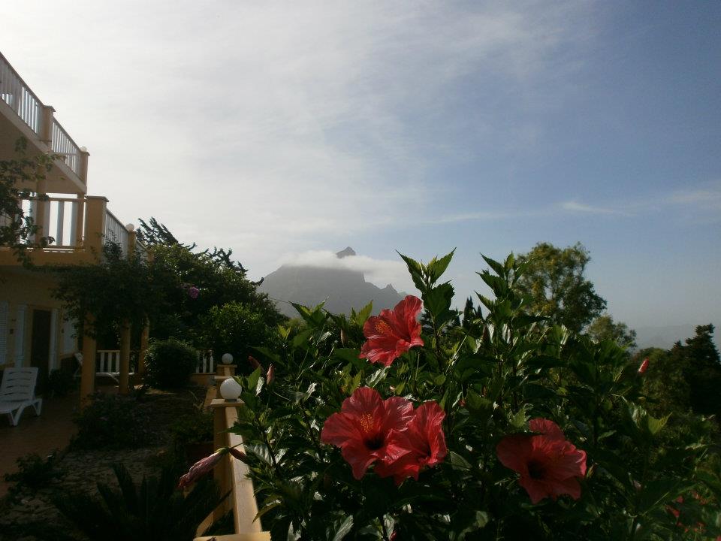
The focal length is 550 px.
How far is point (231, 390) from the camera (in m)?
3.80
